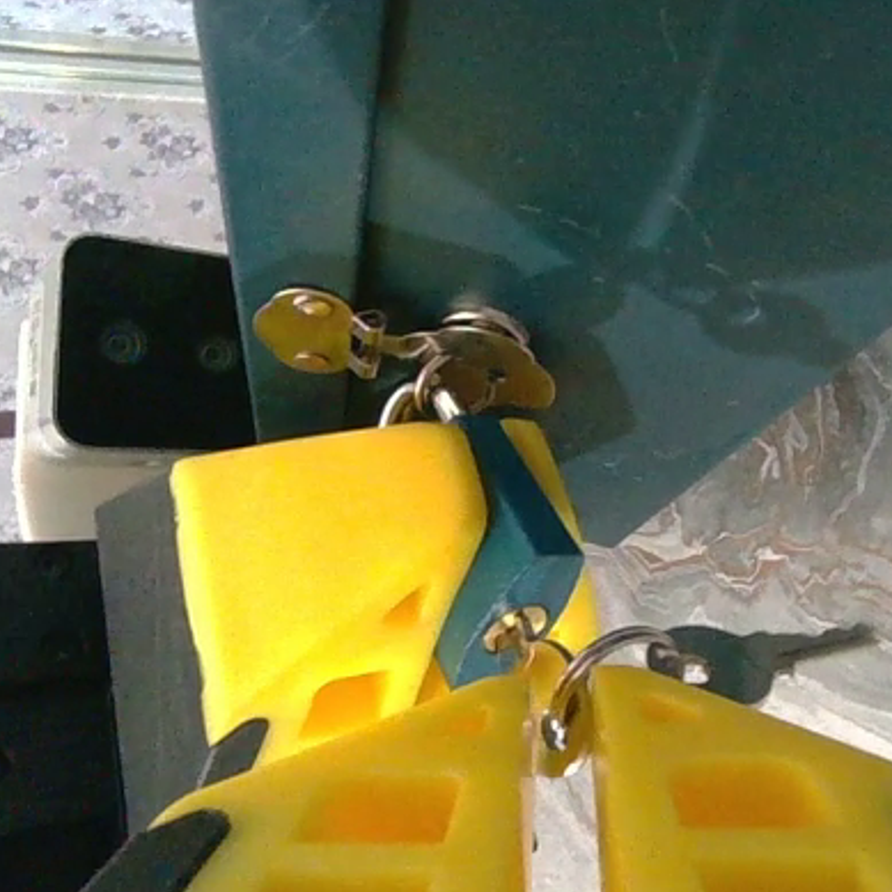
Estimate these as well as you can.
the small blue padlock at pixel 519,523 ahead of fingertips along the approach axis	1.3 cm
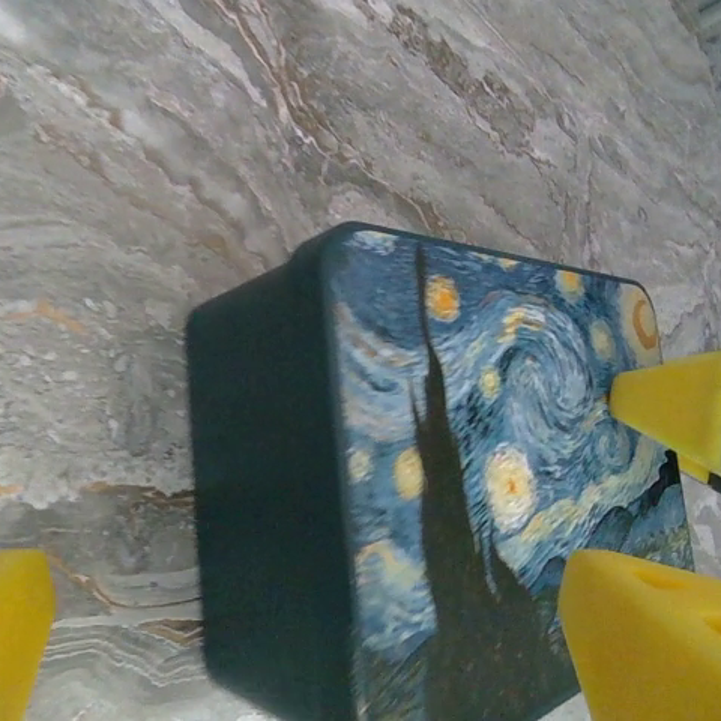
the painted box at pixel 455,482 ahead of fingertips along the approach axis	5.0 cm
